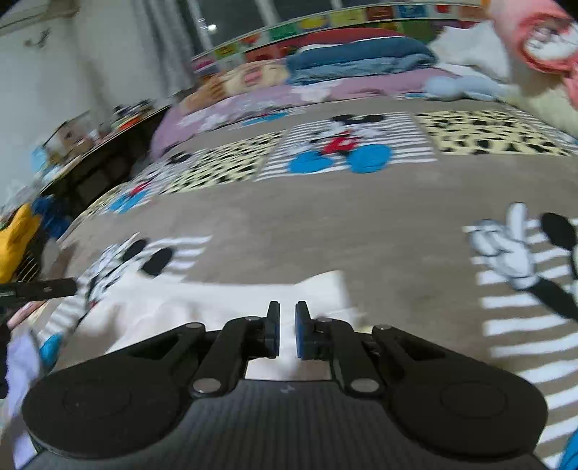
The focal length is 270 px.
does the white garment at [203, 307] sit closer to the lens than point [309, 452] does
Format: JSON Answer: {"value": false}
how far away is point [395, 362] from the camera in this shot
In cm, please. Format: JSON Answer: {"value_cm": 6.4}
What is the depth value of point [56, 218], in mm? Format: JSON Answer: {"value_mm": 1038}
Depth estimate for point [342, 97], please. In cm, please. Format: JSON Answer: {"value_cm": 82.8}
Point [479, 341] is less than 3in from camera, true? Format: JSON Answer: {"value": false}
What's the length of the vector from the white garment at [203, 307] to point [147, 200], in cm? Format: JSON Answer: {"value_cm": 47.1}
